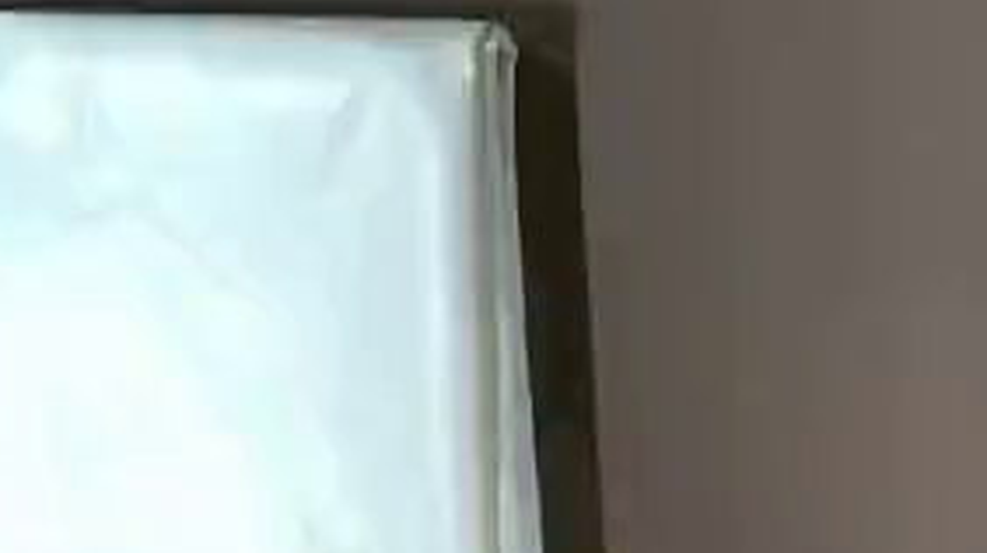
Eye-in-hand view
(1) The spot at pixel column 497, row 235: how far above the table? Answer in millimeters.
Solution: 17 millimeters.
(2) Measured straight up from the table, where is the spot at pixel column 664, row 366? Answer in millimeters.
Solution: 0 millimeters.
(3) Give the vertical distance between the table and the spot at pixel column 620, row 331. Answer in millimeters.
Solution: 0 millimeters.
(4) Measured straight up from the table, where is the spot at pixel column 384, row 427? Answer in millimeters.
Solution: 16 millimeters.
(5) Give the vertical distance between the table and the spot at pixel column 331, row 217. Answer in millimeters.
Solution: 16 millimeters.
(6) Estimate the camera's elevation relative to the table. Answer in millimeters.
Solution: 386 millimeters.
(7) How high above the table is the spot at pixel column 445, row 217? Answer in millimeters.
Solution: 23 millimeters.
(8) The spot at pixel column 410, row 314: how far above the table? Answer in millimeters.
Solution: 19 millimeters.
